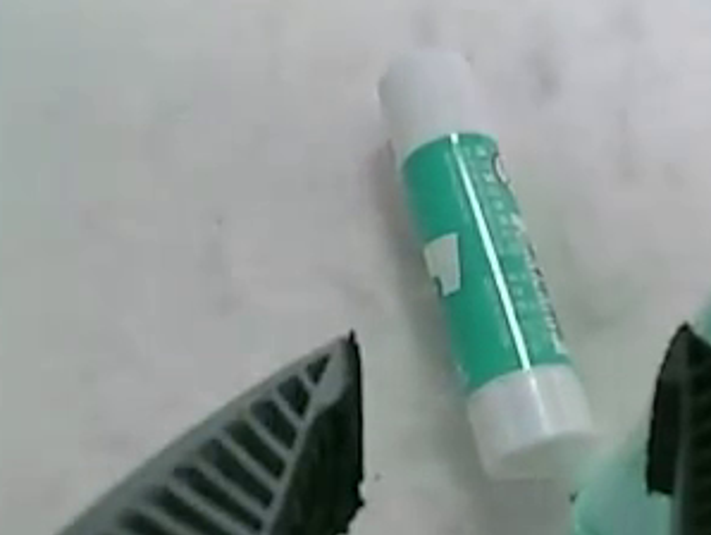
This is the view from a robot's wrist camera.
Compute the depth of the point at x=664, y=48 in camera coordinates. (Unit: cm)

22.1 cm.

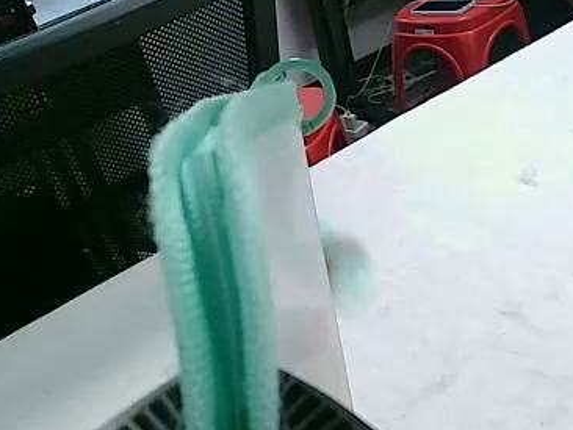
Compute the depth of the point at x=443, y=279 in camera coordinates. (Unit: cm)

42.7 cm.

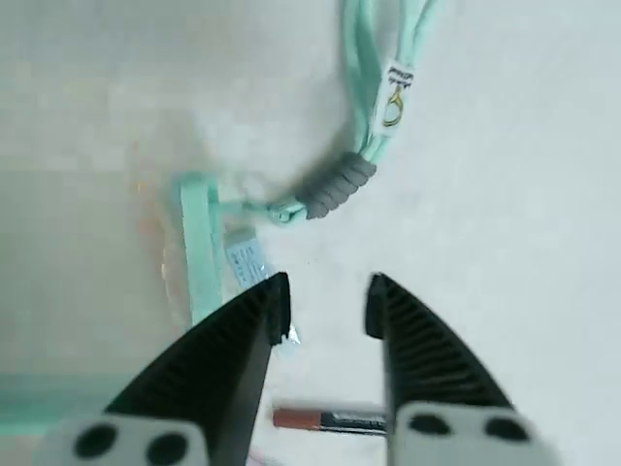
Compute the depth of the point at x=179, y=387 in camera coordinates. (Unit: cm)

9.1 cm.

